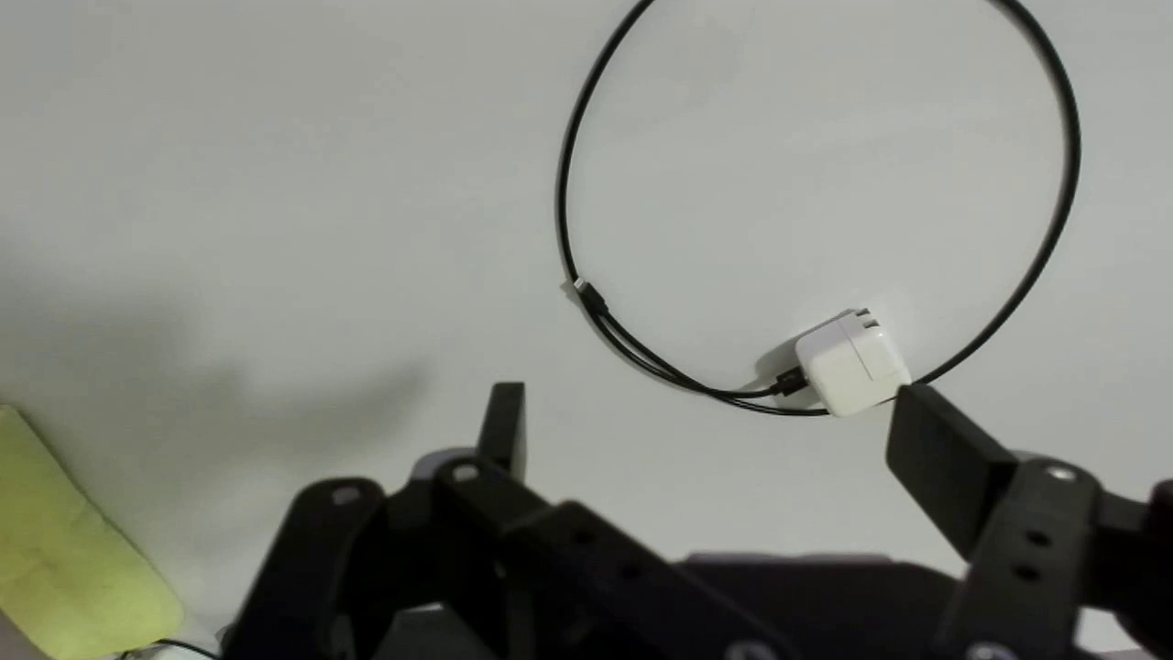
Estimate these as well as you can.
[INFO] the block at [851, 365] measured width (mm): 47
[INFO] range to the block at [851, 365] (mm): 355
